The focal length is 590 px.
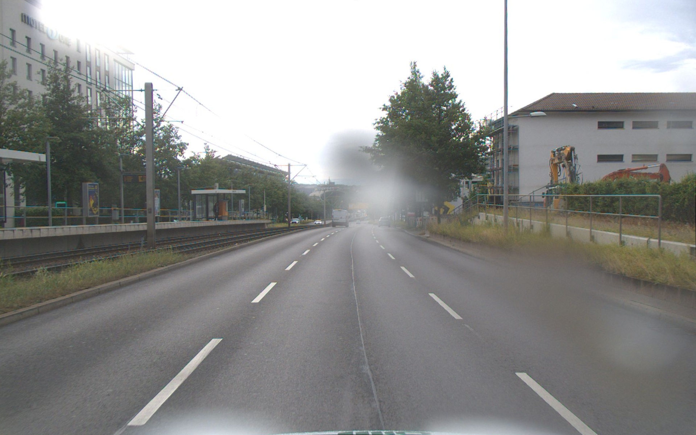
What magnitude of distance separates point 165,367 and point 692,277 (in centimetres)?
845

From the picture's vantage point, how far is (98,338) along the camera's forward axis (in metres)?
7.49

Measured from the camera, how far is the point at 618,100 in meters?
64.3

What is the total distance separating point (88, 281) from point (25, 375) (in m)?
6.45

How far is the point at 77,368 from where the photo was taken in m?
6.07

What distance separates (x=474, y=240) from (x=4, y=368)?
21912mm

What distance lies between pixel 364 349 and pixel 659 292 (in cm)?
615

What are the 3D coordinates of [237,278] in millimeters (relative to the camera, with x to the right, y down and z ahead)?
(-2870, 1535, 14518)

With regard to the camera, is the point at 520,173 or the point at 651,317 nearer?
the point at 651,317

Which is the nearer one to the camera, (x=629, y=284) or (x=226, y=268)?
(x=629, y=284)

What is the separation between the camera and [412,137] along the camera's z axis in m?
44.9

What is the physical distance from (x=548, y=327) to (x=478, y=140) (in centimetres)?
3487

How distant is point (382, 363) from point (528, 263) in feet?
39.9

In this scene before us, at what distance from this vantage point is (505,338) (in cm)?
776

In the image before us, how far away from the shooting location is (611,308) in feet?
34.2

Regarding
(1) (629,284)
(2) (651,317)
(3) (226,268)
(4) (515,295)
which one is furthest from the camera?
(3) (226,268)

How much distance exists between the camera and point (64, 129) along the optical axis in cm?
5257

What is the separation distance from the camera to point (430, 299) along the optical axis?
37.3 feet

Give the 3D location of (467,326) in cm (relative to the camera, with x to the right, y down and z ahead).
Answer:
(167, 157, 861)

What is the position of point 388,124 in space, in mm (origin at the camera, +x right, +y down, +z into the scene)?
(4232, -10286, 70571)

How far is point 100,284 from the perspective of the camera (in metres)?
11.6

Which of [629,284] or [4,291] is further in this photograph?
[629,284]

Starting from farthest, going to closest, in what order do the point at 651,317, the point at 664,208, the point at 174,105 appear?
the point at 174,105 → the point at 664,208 → the point at 651,317
